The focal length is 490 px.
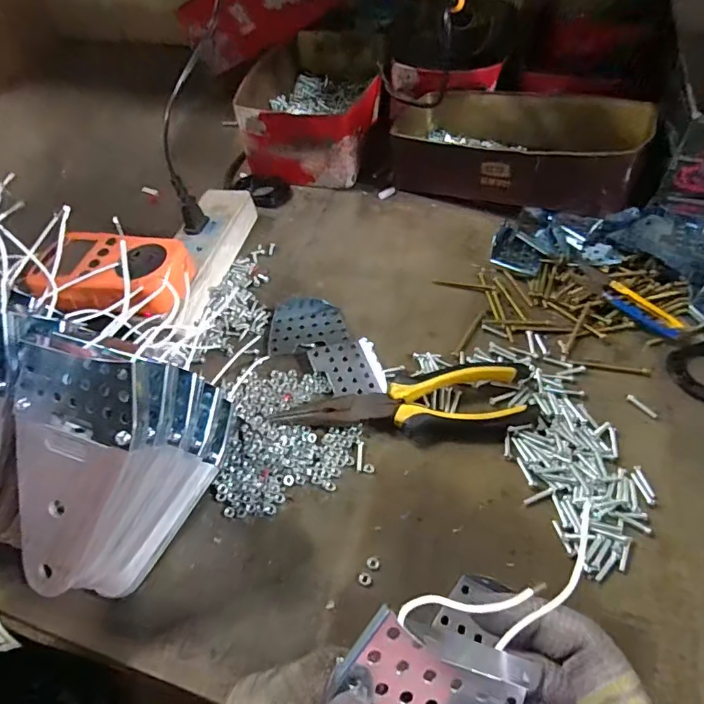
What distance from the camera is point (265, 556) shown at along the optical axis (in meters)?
0.32

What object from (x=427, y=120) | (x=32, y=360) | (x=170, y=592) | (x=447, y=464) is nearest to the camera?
(x=32, y=360)

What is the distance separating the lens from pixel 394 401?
36.1 cm

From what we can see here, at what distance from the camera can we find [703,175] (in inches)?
16.06

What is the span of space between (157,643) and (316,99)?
0.61 metres

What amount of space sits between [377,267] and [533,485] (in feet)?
0.81

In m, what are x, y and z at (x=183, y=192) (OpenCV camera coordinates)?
(-0.151, -0.143, 0.440)

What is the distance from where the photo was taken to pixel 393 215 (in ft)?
1.71

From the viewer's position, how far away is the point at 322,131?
499 mm

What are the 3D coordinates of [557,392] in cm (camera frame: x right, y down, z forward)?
(15.8, 3.1, 37.4)

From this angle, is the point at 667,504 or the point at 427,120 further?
the point at 427,120

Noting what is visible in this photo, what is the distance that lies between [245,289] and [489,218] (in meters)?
0.26

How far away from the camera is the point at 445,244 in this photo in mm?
489

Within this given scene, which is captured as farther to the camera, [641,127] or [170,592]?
[641,127]

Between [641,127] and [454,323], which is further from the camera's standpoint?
[641,127]

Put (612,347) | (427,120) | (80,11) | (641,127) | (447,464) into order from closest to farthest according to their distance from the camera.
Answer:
(447,464) < (612,347) < (641,127) < (427,120) < (80,11)

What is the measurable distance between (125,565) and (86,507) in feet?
0.22

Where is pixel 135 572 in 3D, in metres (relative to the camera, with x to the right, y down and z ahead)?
(-0.133, 0.135, 0.299)

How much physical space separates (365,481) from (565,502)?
0.13 m

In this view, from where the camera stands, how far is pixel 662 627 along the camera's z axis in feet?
0.93

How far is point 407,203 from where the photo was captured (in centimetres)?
53.2

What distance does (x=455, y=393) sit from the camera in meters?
0.38

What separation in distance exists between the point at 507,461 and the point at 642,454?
94 millimetres
